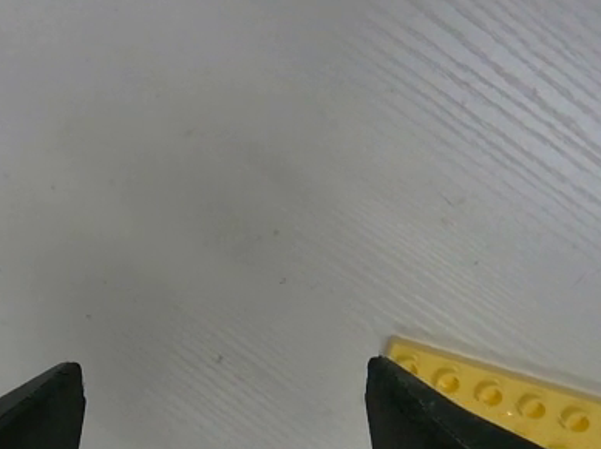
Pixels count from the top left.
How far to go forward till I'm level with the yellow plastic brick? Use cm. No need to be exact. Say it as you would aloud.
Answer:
two centimetres
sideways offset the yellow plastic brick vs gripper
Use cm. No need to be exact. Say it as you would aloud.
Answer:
right by thirteen centimetres
